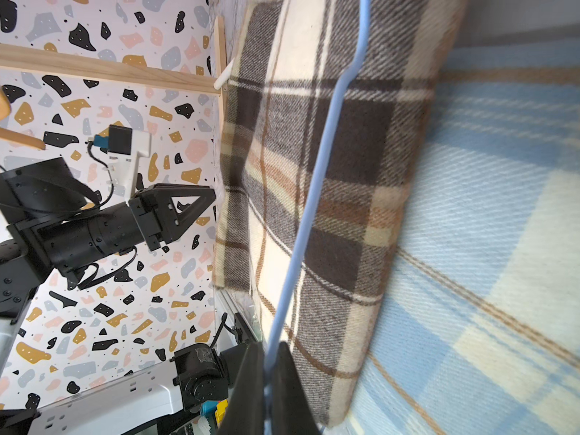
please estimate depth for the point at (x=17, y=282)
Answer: around 23.4 centimetres
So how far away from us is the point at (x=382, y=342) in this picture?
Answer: around 19.7 centimetres
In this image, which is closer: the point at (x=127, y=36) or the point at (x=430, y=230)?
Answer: the point at (x=430, y=230)
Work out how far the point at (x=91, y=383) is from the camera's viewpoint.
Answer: around 63.3 centimetres
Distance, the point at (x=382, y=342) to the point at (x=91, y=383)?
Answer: around 83.4 centimetres
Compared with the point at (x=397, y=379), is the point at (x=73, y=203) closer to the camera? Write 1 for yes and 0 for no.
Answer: 0
